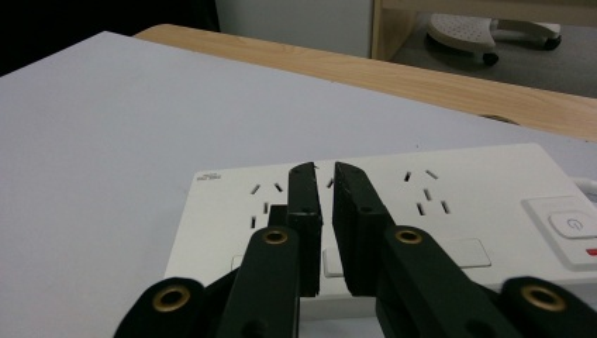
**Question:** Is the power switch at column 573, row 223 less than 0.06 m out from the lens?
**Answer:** Nope

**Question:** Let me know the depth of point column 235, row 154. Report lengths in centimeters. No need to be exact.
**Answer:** 24 cm

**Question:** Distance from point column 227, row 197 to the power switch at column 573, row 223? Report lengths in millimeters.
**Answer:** 172 mm

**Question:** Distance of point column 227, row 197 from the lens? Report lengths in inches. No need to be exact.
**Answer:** 7 in

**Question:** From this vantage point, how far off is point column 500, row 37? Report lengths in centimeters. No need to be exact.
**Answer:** 161 cm

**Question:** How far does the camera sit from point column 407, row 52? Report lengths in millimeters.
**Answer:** 1608 mm

